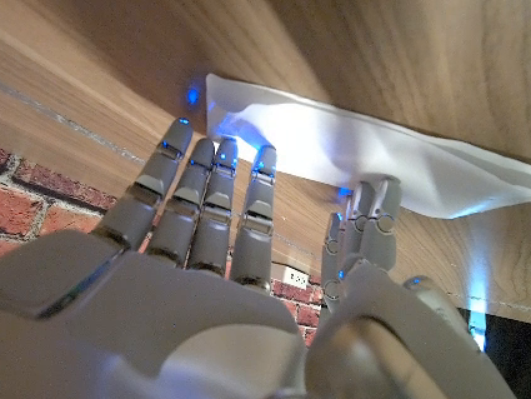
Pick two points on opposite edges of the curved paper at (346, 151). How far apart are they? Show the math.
Physical size ≈ 17.7 cm
Opposite edges: (207, 112), (527, 202)
Size in pixels = √((527 − 207)² + (202 − 112)²) = 332 px
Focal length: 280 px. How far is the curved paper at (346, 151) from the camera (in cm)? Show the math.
Distance = focal length × physical size / size in pixels = 280 × 17.7 / 332 = 14.9 cm
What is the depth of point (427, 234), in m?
0.251
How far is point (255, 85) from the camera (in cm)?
12.6
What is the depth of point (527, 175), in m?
0.131
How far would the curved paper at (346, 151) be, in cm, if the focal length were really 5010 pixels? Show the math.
Distance = focal length × physical size / size in pixels = 5010 × 17.7 / 332 = 267.1 cm
